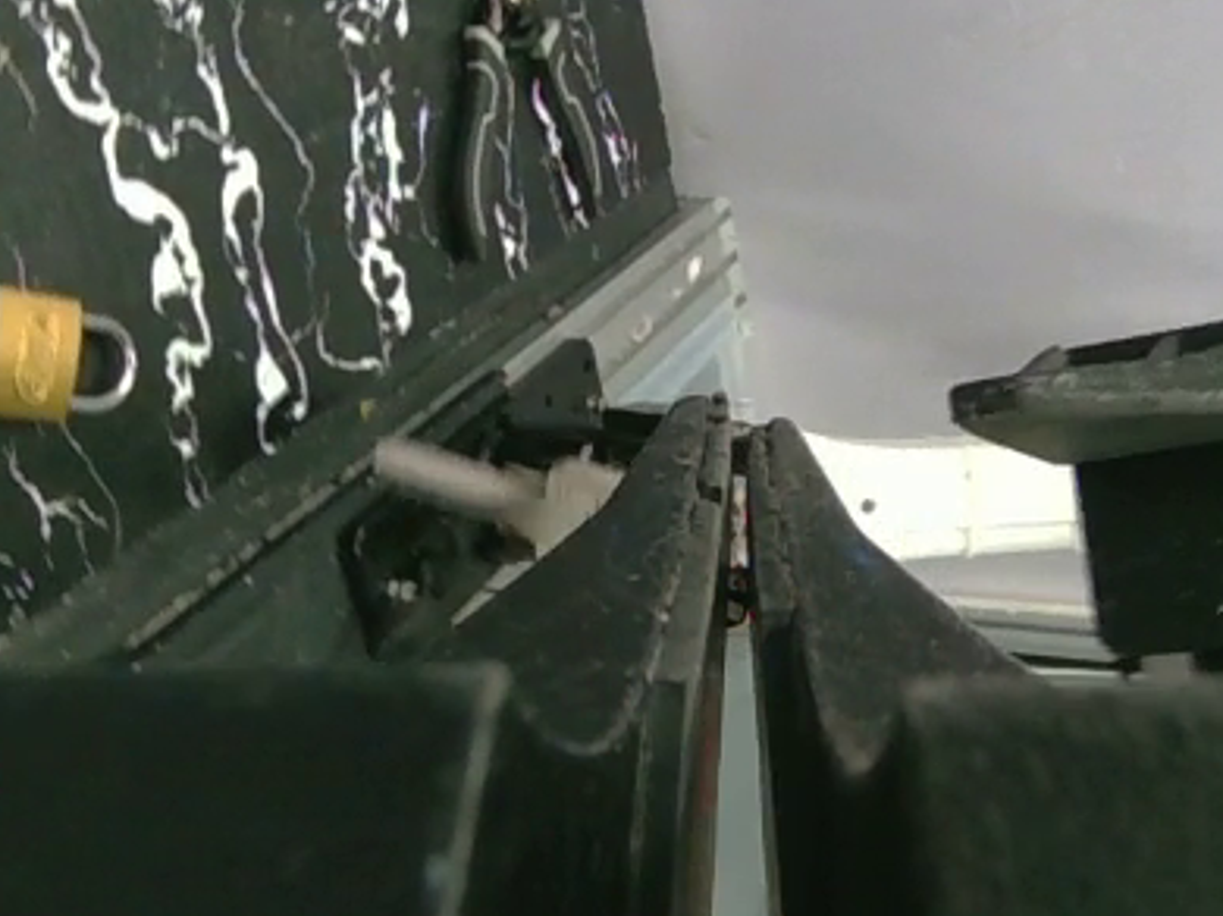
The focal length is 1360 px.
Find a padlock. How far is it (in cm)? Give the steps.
Position in the image: (29, 324)
Edge pixels: (37, 421), (58, 297)
Apparent size = sqrt((58 - 37)^2 + (421 - 297)^2) = 126 px
Actual size: about 3.7 cm
Depth = focal length * actual size / apparent size = 1360 * 3.7 / 126 = 39.9 cm
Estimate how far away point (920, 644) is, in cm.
8.2
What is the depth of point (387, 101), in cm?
57.0
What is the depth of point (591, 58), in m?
0.728
